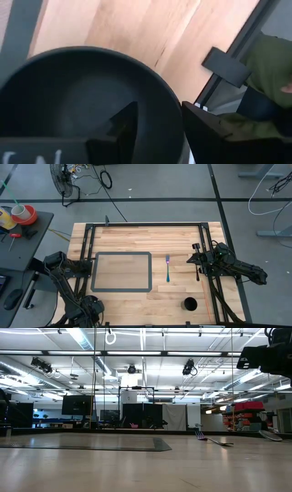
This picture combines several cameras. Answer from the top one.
Input: depth of the black bowl near <78, 95>
[A] 10.1 inches
[B] 5.9 inches
Output: [B]
Input: Looking at the image, is the black bowl near <78, 95> situated on the gripper's left or right?
[A] left
[B] right
Output: [A]
